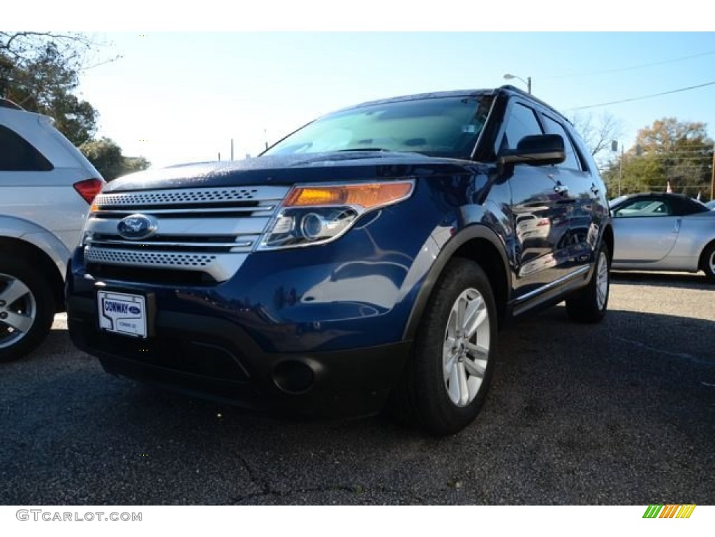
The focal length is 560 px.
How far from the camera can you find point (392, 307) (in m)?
2.01

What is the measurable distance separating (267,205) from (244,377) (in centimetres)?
61

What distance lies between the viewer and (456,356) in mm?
2445

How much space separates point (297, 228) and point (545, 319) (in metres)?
3.75

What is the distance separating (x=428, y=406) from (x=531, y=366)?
1.57m

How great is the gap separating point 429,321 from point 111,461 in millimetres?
1388

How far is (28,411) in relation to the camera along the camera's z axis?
2.78m

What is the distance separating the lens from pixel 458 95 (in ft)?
10.9

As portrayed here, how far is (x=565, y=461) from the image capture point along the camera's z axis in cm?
225

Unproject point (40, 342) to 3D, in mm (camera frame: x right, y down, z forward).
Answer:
(-2083, 483, 3668)

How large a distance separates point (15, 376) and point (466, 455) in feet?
8.84

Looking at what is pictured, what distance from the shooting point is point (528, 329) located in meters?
4.66

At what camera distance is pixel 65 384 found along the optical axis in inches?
125

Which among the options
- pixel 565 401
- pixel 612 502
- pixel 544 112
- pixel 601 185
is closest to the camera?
pixel 612 502

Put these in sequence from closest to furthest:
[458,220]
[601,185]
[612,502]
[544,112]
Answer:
1. [612,502]
2. [458,220]
3. [544,112]
4. [601,185]

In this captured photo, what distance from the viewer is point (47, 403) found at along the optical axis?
2.88 m

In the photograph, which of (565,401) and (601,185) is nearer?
(565,401)

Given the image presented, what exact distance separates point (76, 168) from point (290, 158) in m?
2.22

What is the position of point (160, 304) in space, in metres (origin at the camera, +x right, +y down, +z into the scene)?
(-0.73, 0.13, 2.07)

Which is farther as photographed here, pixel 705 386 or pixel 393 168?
pixel 705 386

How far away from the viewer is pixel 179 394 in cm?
217

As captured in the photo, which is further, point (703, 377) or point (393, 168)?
point (703, 377)

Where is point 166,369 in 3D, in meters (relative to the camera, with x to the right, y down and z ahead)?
(-0.73, 0.39, 2.14)
